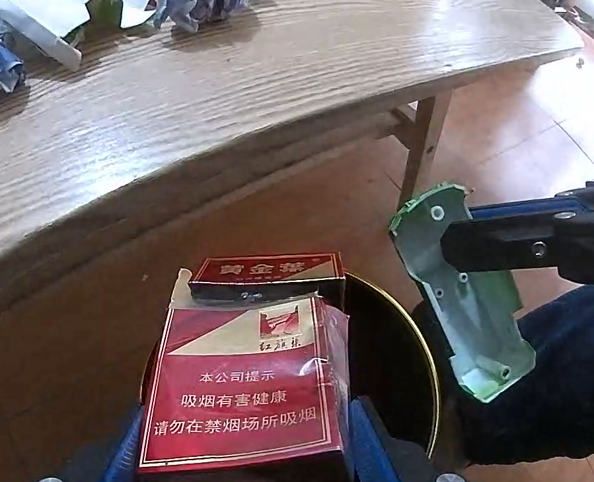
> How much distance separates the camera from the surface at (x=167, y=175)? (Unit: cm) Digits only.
15.7
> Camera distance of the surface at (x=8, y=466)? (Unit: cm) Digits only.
39.9
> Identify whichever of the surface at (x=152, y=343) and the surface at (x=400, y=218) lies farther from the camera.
surface at (x=152, y=343)
